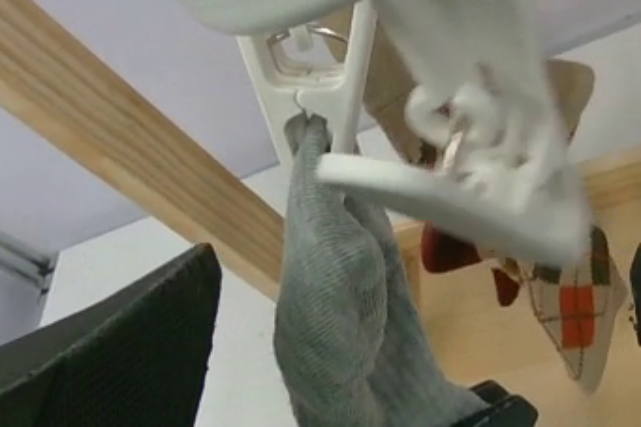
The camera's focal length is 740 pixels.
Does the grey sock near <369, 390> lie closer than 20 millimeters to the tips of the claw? no
